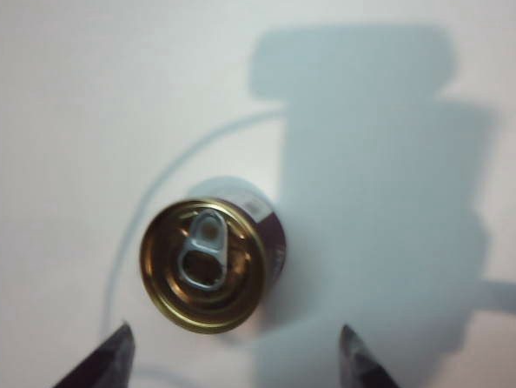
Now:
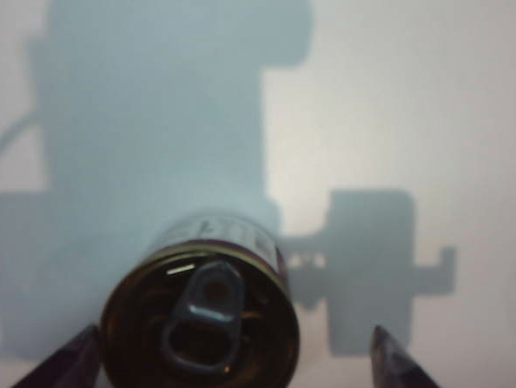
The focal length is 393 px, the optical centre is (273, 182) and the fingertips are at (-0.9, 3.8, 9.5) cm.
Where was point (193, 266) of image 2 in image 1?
[195, 213]
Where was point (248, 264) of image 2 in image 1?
[229, 214]
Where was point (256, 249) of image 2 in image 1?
[245, 207]
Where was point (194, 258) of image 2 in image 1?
[196, 208]
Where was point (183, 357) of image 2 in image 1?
[192, 278]
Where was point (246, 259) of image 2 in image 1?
[230, 211]
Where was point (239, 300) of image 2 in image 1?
[224, 240]
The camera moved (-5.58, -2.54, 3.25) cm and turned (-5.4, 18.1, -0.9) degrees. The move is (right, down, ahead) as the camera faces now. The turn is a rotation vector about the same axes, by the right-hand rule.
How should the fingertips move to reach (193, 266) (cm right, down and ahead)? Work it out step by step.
In image 1: (195, 213)
Lens distortion: small
Corrected for the turn = (195, 213) rotated by (5.4, -18.1, 0.9) degrees = (52, 175)
Disparity in x = 52 - 193 = -141 px
Pixels from centre = 52 - 273 = -221 px
Depth = (focal length * move right - pixels from centre * move ahead) / disparity = (393 * (-5.58) - (-221) * 3.25) / (-141) = (-2192.94 - (-718.25)) / (-141) = -1474.69 / (-141) = 10.5 cm
Right of the camera = (x - centre x) * depth / focal length = (193 - 273) * 10.5 / 393 = -2.1 cm
Down from the camera = (y - centre y) * depth / focal length = (266 - 182) * 10.5 / 393 = 2.2 cm
From the fingertips = (right, down, depth) - fingertips = (-2.1, 2.2, 10.5) - (-0.9, 3.8, 9.5) = (-1.2, -1.6, 1.0) cm
Is that point where the fingertips would close? no
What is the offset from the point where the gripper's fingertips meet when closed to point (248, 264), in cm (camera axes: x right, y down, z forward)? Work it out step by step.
In image 1: (229, 214)
Lens distortion: small
Corrected for the turn = (229, 214) rotated by (5.4, -18.1, 0.9) degrees = (94, 176)
Disparity in x = 94 - 248 = -154 px
Pixels from centre = 94 - 273 = -179 px
Depth = (focal length * move right - pixels from centre * move ahead) / disparity = (393 * (-5.58) - (-179) * 3.25) / (-154) = (-2192.94 - (-581.75)) / (-154) = -1611.19 / (-154) = 10.5 cm
Right of the camera = (x - centre x) * depth / focal length = (248 - 273) * 10.5 / 393 = -0.7 cm
Down from the camera = (y - centre y) * depth / focal length = (264 - 182) * 10.5 / 393 = 2.2 cm
From the fingertips = (right, down, depth) - fingertips = (-0.7, 2.2, 10.5) - (-0.9, 3.8, 9.5) = (0.2, -1.6, 1.0) cm
Is that point where the fingertips would close? no
